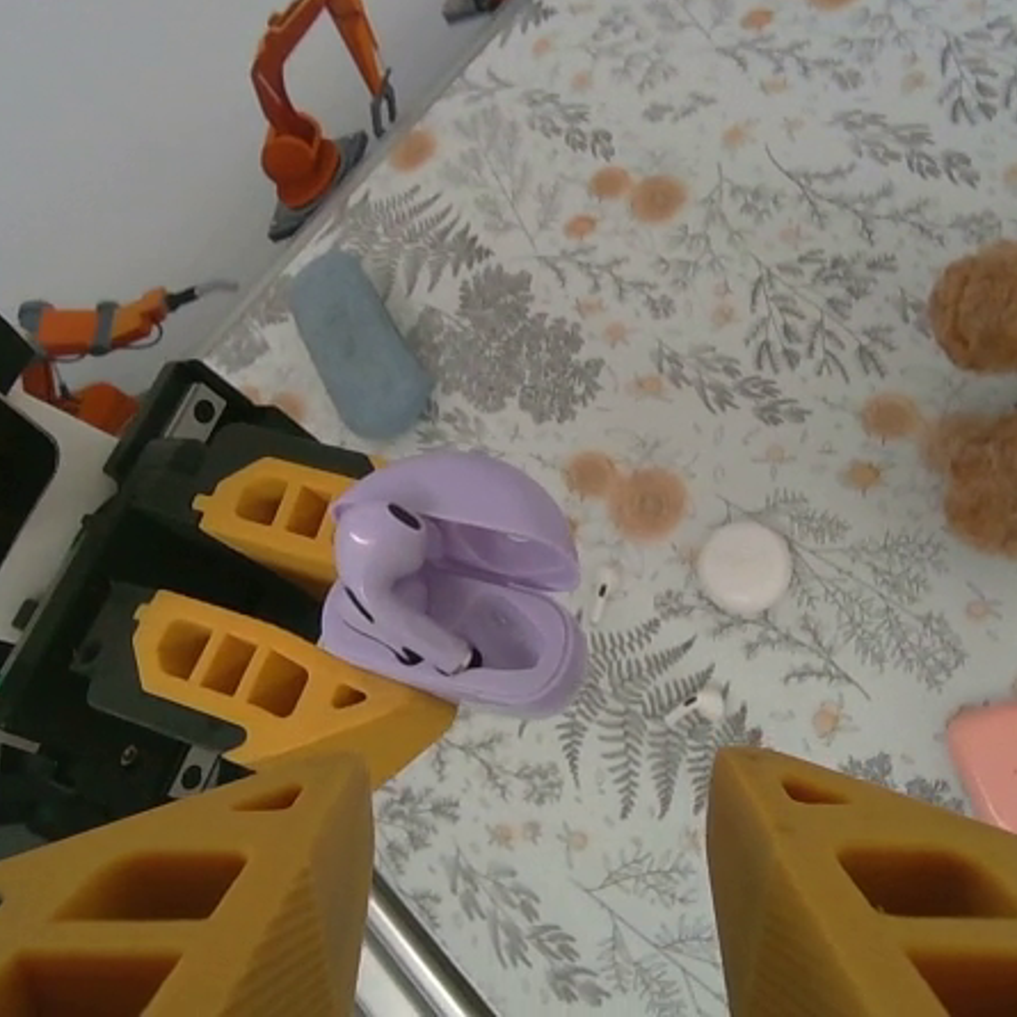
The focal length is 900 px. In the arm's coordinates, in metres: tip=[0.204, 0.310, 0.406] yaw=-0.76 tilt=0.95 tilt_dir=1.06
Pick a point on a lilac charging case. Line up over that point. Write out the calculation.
Lilac charging case: at (499, 565)
Where the gripper would land: (813, 874)
Error right in the picture ≈ -0.022 m
Error up in the picture ≈ 0.042 m
Picture right, in the arm's axes = (cos(yaw), sin(yaw)) = (cos(-0.76), sin(-0.76)) = (0.725, -0.689)
Picture up, in the arm's axes = (-sin(yaw), cos(yaw)) = (0.689, 0.725)
Move = error right × picture right + error up × picture up = -0.022 × (0.725, -0.689) + 0.042 × (0.689, 0.725) = (0.013, 0.046) m
New position = tip + move = (0.204, 0.310) + (0.013, 0.046) = (0.217, 0.356) m
Length of the move = √(0.013² + 0.046²) = 0.048 m
Lined up before the move (within 0.02 m)? 0.048 ≥ 0.02, so no
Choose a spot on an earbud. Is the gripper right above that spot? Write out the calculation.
Earbud: at (382, 542)
Where the gripper would land: (813, 874)
Error right in the picture ≈ -0.036 m
Error up in the picture ≈ 0.043 m
Picture right, in the arm's axes = (cos(yaw), sin(yaw)) = (cos(-0.76), sin(-0.76)) = (0.725, -0.689)
Picture up, in the arm's axes = (-sin(yaw), cos(yaw)) = (0.689, 0.725)
Move = error right × picture right + error up × picture up = -0.036 × (0.725, -0.689) + 0.043 × (0.689, 0.725) = (0.004, 0.056) m
New position = tip + move = (0.204, 0.310) + (0.004, 0.056) = (0.208, 0.366) m
Length of the move = √(0.004² + 0.056²) = 0.056 m
Lined up (within 0.02 m)? 0.056 ≥ 0.02, so no
